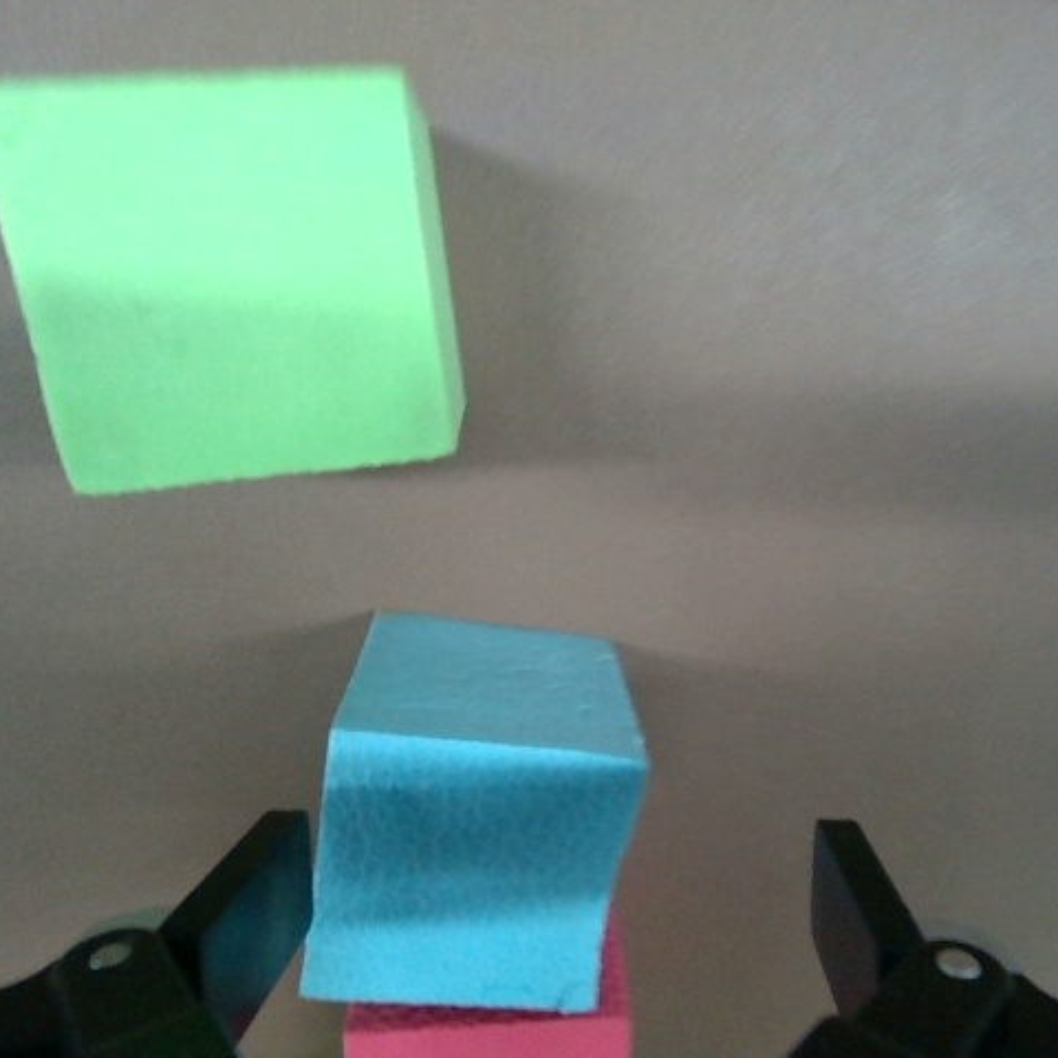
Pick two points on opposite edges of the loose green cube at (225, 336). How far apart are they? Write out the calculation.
Real size ≈ 5.8 cm
Opposite edges: (197, 76), (241, 479)
Size in the image = √((241 − 197)² + (479 − 76)²) = 405 px
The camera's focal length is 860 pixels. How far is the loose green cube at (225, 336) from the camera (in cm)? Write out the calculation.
Depth = focal length × real size ÷ size in the image = 860 × 5.8 ÷ 405 = 12.3 cm
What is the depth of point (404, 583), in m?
0.202
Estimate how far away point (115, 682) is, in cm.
19.9
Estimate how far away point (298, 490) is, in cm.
19.3
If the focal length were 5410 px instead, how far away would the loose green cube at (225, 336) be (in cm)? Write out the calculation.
Depth = focal length × real size ÷ size in the image = 5410 × 5.8 ÷ 405 = 77.5 cm
